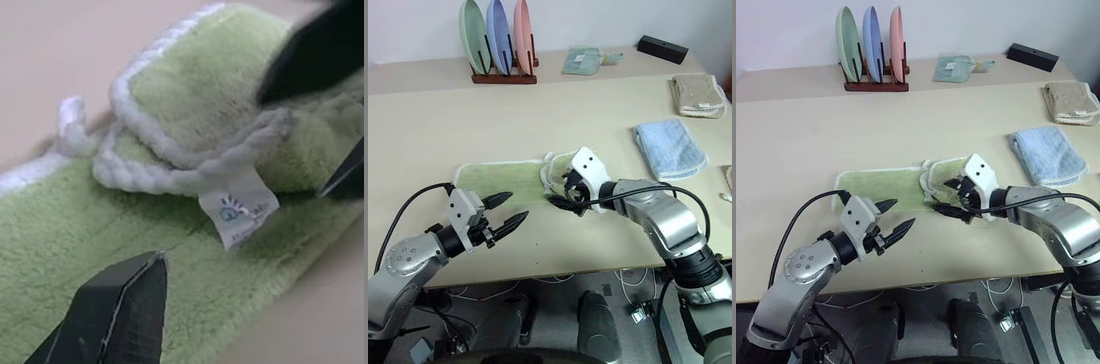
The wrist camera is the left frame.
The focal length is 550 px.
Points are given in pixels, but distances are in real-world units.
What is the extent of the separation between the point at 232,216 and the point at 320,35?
7.2 centimetres

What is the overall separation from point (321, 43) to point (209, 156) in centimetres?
5.7

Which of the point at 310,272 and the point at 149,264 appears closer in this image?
the point at 149,264

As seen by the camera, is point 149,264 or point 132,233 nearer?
point 149,264

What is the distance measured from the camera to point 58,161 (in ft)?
0.774

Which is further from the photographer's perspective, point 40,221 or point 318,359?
point 40,221

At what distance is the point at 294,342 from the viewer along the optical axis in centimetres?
15.6

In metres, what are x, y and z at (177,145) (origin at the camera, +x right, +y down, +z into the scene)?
(-0.001, -0.014, 0.211)

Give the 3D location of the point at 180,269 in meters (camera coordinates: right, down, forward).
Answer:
(0.000, 0.029, 0.182)

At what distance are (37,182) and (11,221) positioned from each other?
24mm

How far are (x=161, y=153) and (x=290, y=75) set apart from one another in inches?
2.21

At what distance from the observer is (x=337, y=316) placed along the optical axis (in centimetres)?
16.2

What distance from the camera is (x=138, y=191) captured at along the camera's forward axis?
20.8 cm

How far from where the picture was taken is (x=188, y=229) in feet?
0.644

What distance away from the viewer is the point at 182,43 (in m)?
0.244

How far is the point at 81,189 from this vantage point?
0.220 m

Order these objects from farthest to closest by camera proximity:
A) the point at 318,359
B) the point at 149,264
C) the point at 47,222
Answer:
1. the point at 47,222
2. the point at 318,359
3. the point at 149,264

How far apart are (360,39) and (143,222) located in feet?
0.338

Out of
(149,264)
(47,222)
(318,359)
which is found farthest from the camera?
(47,222)

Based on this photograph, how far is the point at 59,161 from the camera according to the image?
23.6 cm

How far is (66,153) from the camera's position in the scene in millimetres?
240

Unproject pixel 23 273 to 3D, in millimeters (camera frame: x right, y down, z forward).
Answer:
(-52, 31, 185)

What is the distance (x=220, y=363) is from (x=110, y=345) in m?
0.090
